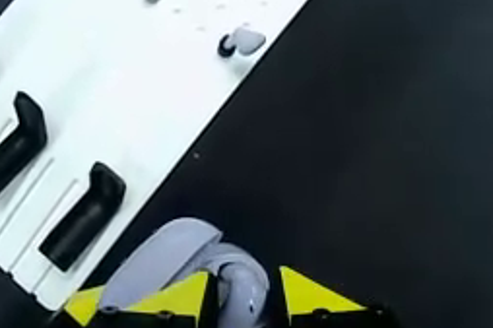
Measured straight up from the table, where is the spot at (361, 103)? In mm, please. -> 0 millimetres
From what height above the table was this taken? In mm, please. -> 249 millimetres
